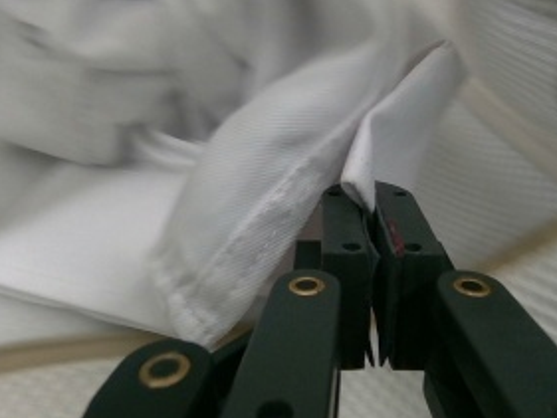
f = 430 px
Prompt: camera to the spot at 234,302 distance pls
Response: 11.1 cm

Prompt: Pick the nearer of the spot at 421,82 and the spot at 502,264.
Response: the spot at 421,82

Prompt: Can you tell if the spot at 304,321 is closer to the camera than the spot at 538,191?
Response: yep

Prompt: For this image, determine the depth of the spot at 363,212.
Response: 9.5 cm

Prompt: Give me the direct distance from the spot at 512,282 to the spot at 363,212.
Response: 9.2 cm

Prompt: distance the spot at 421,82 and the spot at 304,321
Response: 7.9 cm

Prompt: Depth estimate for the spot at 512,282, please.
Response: 15.1 cm

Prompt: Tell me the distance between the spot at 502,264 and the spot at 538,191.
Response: 4.2 cm

